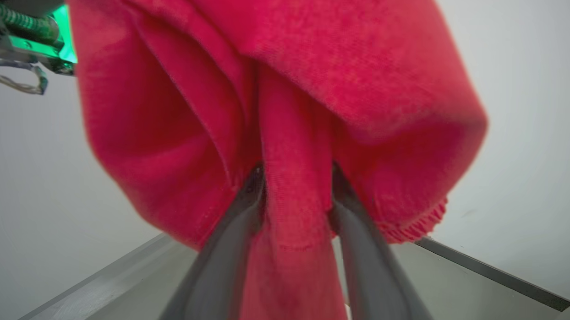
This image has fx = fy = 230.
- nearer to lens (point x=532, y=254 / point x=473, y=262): point x=532, y=254
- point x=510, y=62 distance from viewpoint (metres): 0.46
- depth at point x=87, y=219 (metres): 0.54
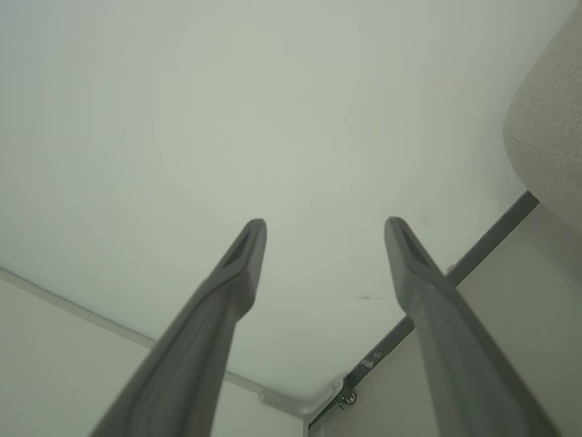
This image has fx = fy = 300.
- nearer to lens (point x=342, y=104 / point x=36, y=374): point x=342, y=104
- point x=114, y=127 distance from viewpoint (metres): 0.68
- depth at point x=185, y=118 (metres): 0.65
